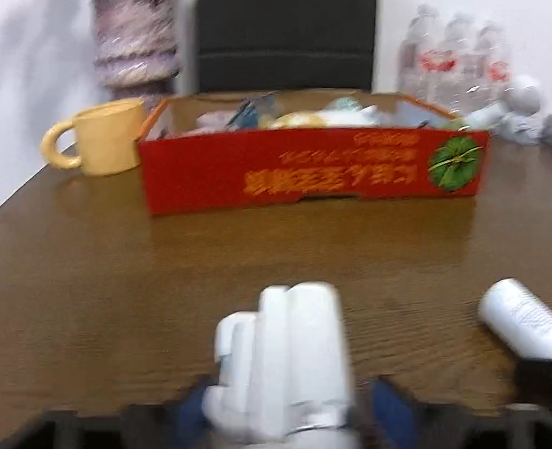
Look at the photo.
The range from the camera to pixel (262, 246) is 0.290 m.
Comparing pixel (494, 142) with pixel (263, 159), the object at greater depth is pixel (494, 142).
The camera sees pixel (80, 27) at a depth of 0.578 m.
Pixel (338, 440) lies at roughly 0.112 m from the camera.
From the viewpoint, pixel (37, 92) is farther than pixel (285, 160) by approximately 0.284 m.
